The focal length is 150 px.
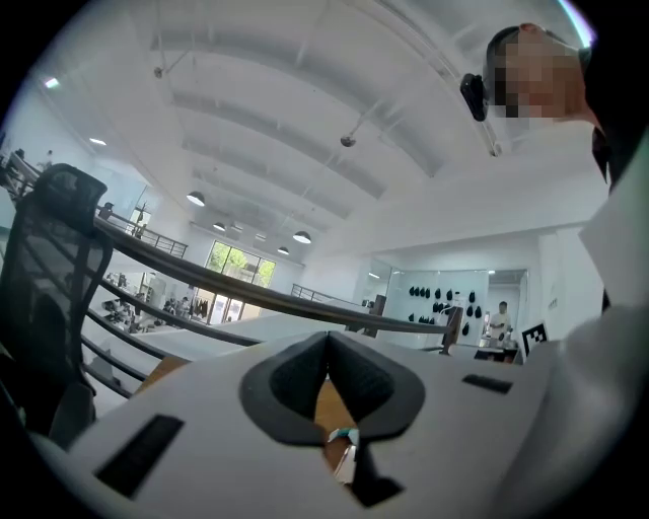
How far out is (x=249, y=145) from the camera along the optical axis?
3072 mm

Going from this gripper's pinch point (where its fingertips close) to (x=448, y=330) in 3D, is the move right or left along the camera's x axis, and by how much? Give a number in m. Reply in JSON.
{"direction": "right", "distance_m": 1.390}

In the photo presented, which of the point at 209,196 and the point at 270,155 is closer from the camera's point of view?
the point at 270,155

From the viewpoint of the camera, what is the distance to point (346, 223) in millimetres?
4872

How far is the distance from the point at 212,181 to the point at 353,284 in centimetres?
579.4

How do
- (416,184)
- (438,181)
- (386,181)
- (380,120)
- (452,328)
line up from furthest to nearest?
(386,181) → (416,184) → (438,181) → (380,120) → (452,328)

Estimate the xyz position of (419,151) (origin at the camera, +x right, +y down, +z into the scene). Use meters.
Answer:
(1.669, -1.882, 2.130)

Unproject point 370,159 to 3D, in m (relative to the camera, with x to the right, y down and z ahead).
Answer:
(0.937, -2.017, 2.761)

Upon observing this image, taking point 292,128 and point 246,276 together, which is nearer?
point 292,128

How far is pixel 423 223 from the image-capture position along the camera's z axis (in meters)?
2.35

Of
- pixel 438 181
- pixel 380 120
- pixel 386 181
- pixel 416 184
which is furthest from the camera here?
pixel 386 181

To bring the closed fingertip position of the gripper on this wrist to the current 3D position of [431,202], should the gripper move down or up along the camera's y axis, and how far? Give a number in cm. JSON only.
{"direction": "up", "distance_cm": 103.6}

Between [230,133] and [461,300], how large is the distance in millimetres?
6799

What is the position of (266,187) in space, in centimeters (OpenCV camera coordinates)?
(-188.5, -226.5, 446.9)

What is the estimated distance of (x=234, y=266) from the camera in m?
5.80

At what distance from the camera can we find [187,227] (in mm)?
5240

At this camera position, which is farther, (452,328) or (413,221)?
(413,221)

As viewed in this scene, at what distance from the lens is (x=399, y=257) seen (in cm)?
416.8

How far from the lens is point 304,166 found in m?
3.47

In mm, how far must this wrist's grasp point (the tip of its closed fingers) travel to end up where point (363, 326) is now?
789

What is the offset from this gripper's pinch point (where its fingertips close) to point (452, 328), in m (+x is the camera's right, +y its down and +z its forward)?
(1.534, 0.812, 1.316)

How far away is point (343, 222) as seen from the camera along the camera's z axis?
510.4 cm

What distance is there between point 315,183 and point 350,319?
406.3 centimetres

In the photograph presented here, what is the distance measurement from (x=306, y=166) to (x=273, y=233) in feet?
11.89

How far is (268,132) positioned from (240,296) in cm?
352.1

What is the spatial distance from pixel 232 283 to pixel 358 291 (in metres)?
3.64

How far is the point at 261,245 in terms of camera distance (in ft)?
20.33
